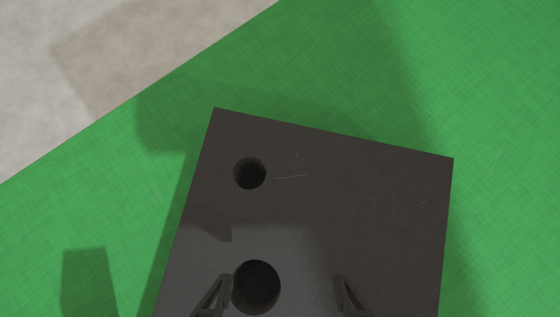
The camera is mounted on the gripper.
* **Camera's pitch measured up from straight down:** 14°
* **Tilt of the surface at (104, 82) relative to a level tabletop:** 0°
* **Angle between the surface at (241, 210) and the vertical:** 90°
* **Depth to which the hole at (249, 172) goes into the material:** 33mm
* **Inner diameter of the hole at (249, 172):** 20mm
